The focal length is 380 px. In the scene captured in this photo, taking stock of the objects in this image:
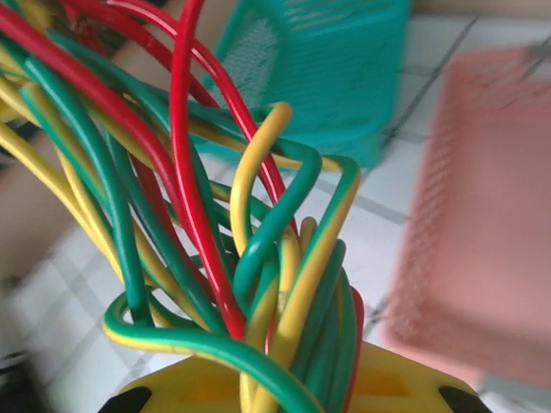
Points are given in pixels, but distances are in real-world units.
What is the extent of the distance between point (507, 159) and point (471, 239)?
0.310 ft

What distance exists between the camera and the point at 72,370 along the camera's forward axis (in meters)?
0.48

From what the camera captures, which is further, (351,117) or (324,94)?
(324,94)

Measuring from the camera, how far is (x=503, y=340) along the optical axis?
11.47 inches

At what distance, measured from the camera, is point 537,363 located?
27.5 centimetres

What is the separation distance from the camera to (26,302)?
592 mm

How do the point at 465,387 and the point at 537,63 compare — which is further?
the point at 537,63

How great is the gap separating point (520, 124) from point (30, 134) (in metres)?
0.68

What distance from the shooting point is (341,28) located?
1.941ft

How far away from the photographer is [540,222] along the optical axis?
12.73 inches

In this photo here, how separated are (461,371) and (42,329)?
1.825 feet

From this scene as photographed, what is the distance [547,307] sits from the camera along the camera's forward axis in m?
0.29

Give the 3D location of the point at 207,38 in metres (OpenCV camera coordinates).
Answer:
(-0.137, -0.340, 0.762)

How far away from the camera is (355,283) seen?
0.37m

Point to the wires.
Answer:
(218, 215)

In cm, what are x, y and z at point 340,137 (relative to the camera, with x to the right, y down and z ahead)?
(6.0, -6.3, 34.2)

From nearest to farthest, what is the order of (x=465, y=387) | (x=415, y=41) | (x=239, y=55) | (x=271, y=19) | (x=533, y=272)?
(x=465, y=387)
(x=533, y=272)
(x=415, y=41)
(x=239, y=55)
(x=271, y=19)

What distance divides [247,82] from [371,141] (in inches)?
10.38
